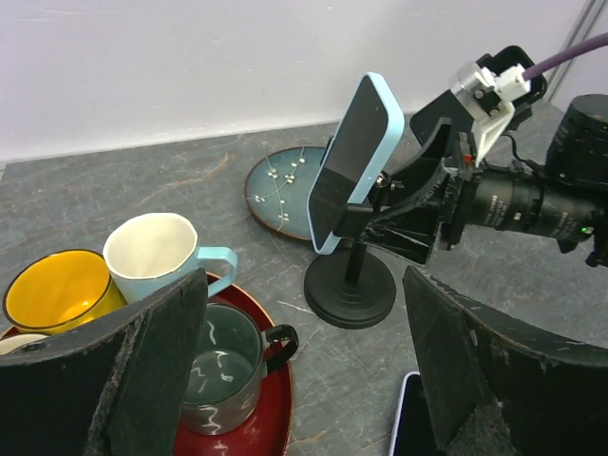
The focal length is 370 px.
Work out the vector from the gripper's fingertips to the light-blue phone, giving x, y, z in millimetres along the camera axes x right, y down, z forward.
(37, -76, 146)
